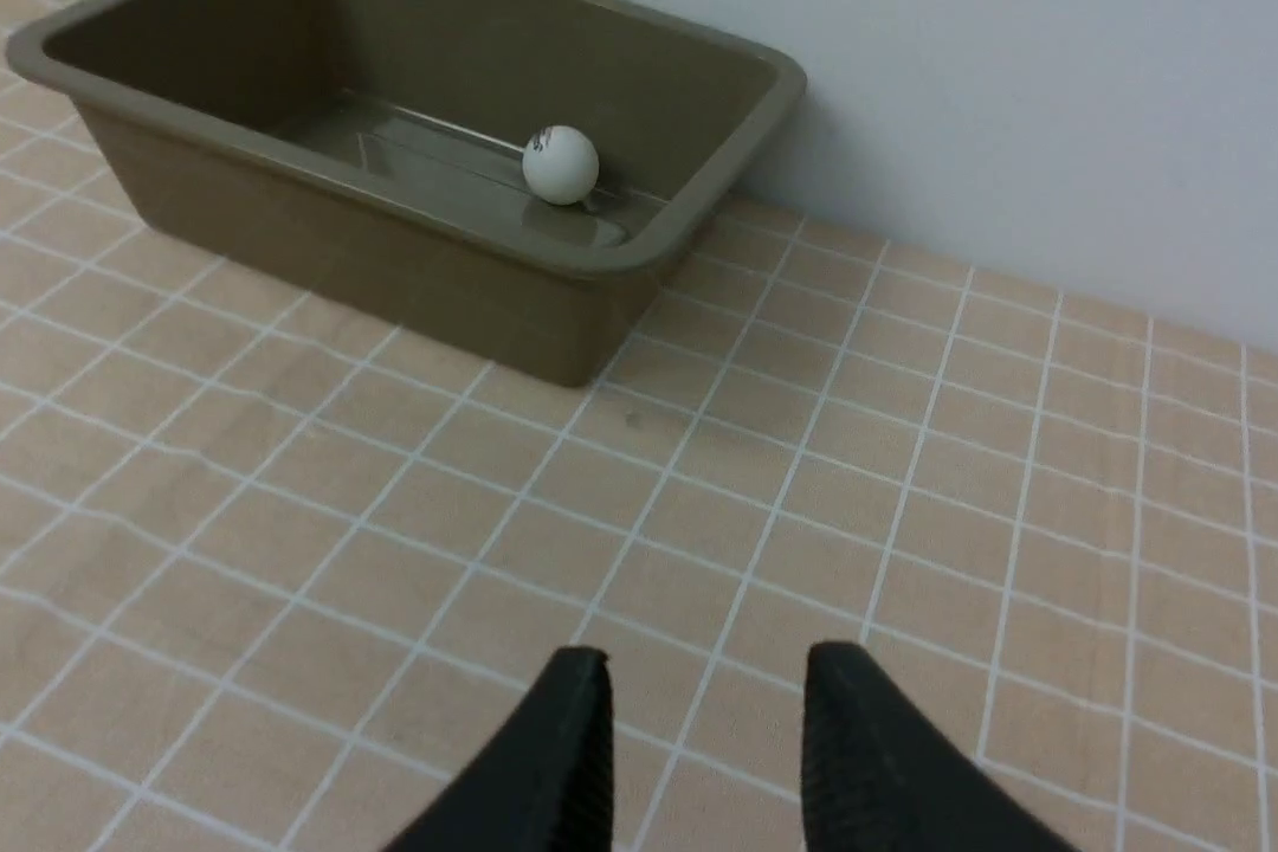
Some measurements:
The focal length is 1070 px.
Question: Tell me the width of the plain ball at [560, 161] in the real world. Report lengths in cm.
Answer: Close to 3.9 cm.

